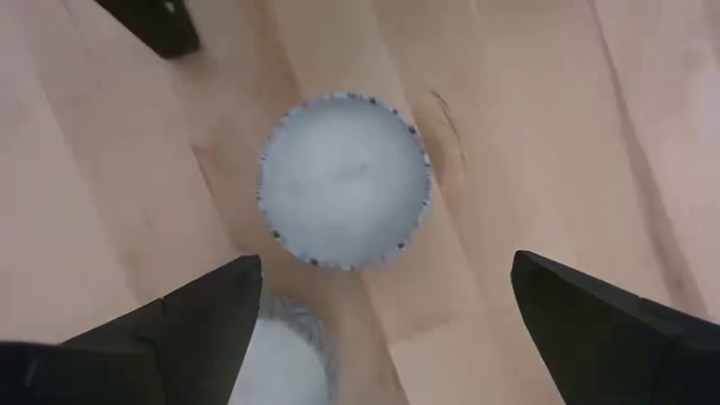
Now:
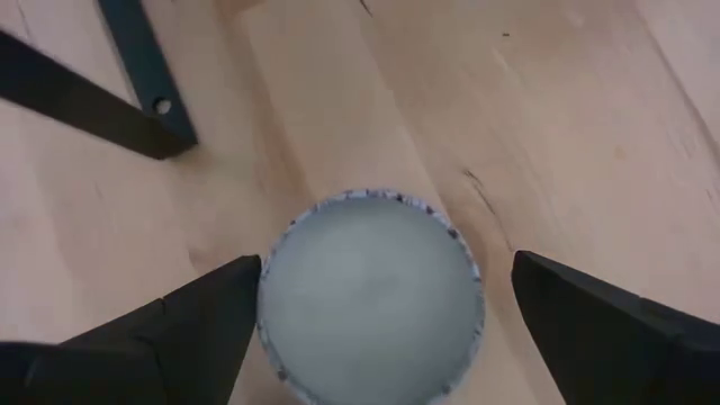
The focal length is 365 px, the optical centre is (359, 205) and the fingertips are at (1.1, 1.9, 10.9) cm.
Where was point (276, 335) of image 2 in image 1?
[271, 206]
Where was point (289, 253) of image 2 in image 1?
[283, 141]
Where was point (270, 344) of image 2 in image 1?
[266, 212]
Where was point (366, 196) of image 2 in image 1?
[346, 97]
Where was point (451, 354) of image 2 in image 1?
[404, 221]
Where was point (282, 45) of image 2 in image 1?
out of view
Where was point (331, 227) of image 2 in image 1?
[318, 122]
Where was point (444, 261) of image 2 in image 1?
[403, 153]
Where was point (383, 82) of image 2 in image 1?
[371, 11]
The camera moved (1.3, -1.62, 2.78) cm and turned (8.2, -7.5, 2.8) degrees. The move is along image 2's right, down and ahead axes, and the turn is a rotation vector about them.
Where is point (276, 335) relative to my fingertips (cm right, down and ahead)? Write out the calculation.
Match in image 1: (271, 206)
Lens distortion: small
Corrected for the turn = (271, 206) rotated by (-8.2, 7.5, -2.8) degrees = (321, 261)
Disparity in y = 261 - 335 = -74 px
Pixels from centre = 261 - 205 = 56 px
Depth = (focal length * move down - pixels from centre * move ahead) / disparity = (365 * (-1.62) - 56 * 2.78) / (-74) = (-591.3 - 155.68) / (-74) = -746.98 / (-74) = 10.1 cm
Right of the camera = (x - centre x) * depth / focal length = (276 - 359) * 10.1 / 365 = -2.3 cm
Down from the camera = (y - centre y) * depth / focal length = (335 - 205) * 10.1 / 365 = 3.6 cm
From the fingertips = (right, down, depth) - fingertips = (-2.3, 3.6, 10.1) - (1.1, 1.9, 10.9) = (-3.4, 1.7, -0.8) cm
Between the fingers? maybe
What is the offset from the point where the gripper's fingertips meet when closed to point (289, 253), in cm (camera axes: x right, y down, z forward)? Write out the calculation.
Match in image 1: (283, 141)
Lens distortion: small
Corrected for the turn = (283, 141) rotated by (-8.2, 7.5, -2.8) degrees = (331, 197)
Disparity in y = 197 - 253 = -56 px
Pixels from centre = 197 - 205 = -8 px
Depth = (focal length * move down - pixels from centre * move ahead) / disparity = (365 * (-1.62) - (-8) * 2.78) / (-56) = (-591.3 - (-22.24)) / (-56) = -569.06 / (-56) = 10.2 cm
Right of the camera = (x - centre x) * depth / focal length = (289 - 359) * 10.2 / 365 = -2.0 cm
Down from the camera = (y - centre y) * depth / focal length = (253 - 205) * 10.2 / 365 = 1.3 cm
From the fingertips = (right, down, depth) - fingertips = (-2.0, 1.3, 10.2) - (1.1, 1.9, 10.9) = (-3.1, -0.6, -0.7) cm
Between the fingers? maybe
